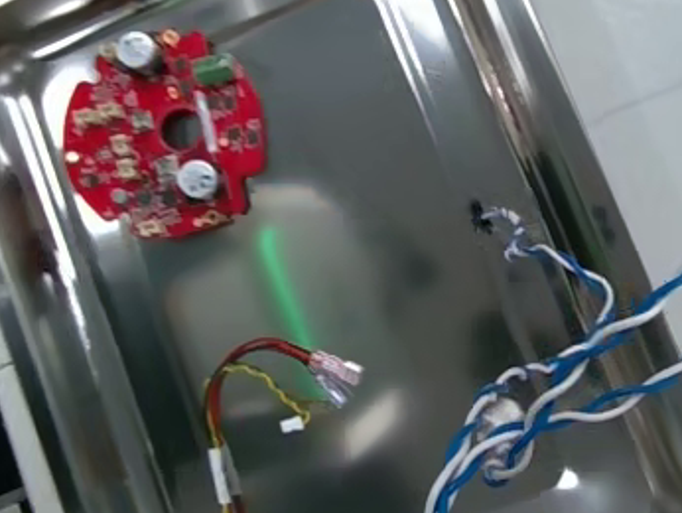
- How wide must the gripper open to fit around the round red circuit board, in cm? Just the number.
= 8.8
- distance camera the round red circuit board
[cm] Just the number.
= 34.1
